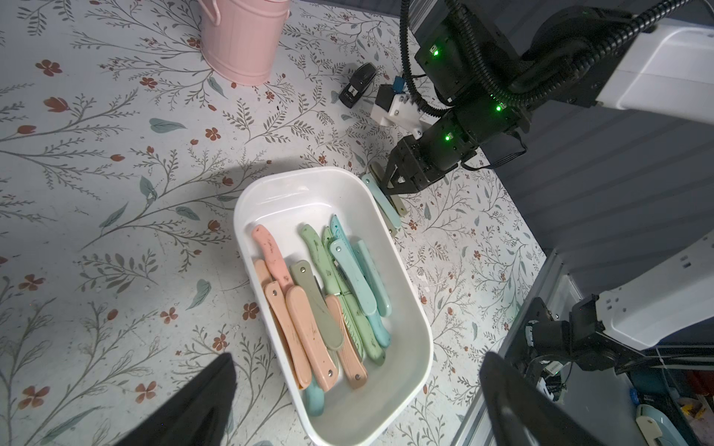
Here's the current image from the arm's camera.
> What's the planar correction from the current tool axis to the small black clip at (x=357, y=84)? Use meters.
Right by 0.002 m, then up by 0.093 m.
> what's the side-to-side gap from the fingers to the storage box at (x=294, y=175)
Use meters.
Left by 0.068 m.
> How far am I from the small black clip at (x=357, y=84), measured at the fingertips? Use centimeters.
About 42.5 cm.
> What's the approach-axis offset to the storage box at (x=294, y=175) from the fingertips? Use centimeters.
About 20.4 cm.
